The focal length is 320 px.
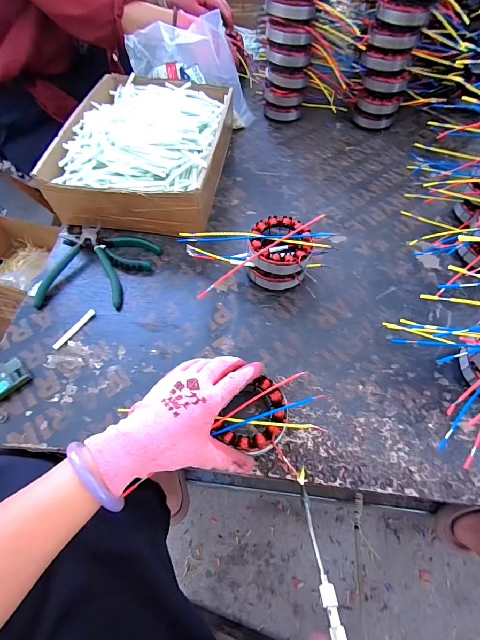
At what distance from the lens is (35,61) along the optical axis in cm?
71.1

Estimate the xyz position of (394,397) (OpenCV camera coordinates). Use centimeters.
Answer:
(18.2, 9.2, 38.3)

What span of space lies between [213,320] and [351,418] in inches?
8.22

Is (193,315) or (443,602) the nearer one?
(193,315)

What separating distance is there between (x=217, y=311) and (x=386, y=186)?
401mm

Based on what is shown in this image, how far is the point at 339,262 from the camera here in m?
0.49

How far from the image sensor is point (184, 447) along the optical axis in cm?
28.8

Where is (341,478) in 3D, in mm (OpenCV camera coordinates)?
(105, 165, 338)

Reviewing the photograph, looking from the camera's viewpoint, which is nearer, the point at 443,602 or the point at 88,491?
the point at 88,491

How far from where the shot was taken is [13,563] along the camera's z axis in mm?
230

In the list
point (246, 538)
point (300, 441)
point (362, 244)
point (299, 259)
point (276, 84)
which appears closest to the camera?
point (300, 441)

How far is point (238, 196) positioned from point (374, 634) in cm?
92.9

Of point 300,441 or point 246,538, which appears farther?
point 246,538

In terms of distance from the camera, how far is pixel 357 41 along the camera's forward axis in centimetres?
58.0

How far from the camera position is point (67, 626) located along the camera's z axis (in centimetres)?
27.4

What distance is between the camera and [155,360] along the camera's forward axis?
1.345 feet

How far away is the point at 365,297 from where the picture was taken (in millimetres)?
458

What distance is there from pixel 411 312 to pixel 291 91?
0.51 metres

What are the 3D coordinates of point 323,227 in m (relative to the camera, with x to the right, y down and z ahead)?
(0.135, -0.150, 0.529)

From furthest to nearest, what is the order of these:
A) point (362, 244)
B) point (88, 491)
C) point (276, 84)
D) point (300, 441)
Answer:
point (276, 84), point (362, 244), point (300, 441), point (88, 491)

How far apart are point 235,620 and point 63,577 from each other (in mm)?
617

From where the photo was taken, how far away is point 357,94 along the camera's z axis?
0.67 metres

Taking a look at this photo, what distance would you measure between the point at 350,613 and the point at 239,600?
0.785 ft
